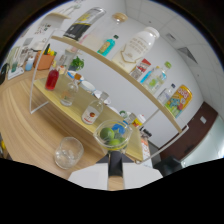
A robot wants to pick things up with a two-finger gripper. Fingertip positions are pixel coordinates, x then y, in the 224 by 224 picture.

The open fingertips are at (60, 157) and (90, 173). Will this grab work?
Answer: No

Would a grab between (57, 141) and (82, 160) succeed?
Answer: Yes

